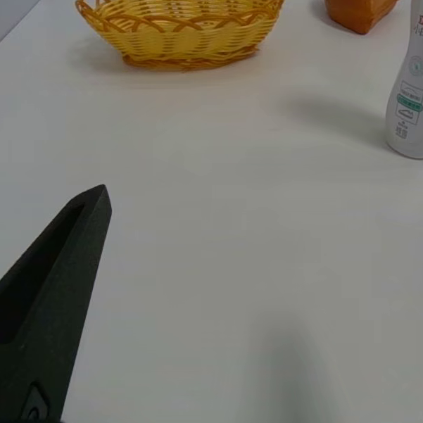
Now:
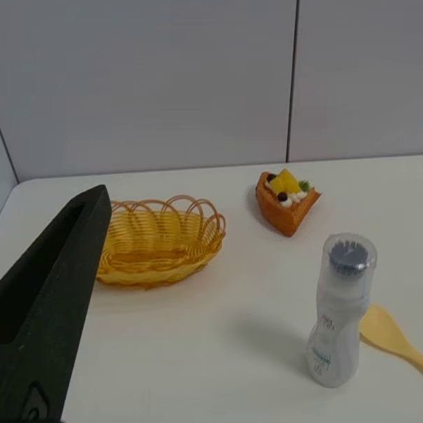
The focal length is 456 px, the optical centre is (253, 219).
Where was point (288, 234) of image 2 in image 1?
[362, 32]
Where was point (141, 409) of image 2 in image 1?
[168, 169]
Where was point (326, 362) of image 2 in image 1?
[416, 110]
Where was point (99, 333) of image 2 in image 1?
[125, 105]
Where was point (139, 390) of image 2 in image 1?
[168, 152]
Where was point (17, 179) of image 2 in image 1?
out of view
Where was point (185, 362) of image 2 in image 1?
[227, 131]
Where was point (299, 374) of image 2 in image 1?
[376, 147]
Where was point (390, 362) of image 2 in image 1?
out of view
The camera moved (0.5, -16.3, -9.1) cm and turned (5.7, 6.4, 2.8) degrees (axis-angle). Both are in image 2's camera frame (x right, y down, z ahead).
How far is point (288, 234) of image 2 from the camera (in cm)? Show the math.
Match in image 1: (362, 32)
Lens distortion: small
With the camera's turn undone = (362, 32) rotated by (-5.7, -6.4, -2.8) degrees = (299, 82)
Shift in y = 82 - 234 = -152 px
Pixels from centre = 82 - 219 = -137 px
Depth = (focal length * move down - pixels from centre * move ahead) / shift = (456 * (-16.3) - (-137) * (-9.1)) / (-152) = (-7432.8 - 1246.7) / (-152) = -8679.5 / (-152) = 57.1 cm
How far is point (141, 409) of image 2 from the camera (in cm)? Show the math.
Match in image 1: (168, 169)
Lens distortion: small
With the camera's turn undone = (168, 169) rotated by (-5.7, -6.4, -2.8) degrees = (113, 219)
Shift in y = 219 - 409 = -190 px
Pixels from centre = 219 - 219 = 0 px
Depth = (focal length * move down - pixels from centre * move ahead) / shift = (456 * (-16.3) - 0 * (-9.1)) / (-190) = (-7432.8 - 0) / (-190) = -7432.8 / (-190) = 39.1 cm
